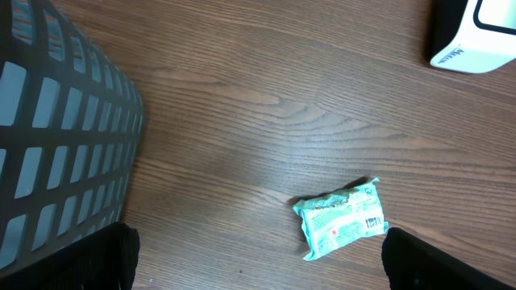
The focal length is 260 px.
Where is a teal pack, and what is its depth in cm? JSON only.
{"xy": [343, 214], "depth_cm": 33.4}
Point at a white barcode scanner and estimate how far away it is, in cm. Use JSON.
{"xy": [473, 47], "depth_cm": 30.9}
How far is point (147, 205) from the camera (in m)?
0.345
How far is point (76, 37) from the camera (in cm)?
16.8
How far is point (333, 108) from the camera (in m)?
0.358
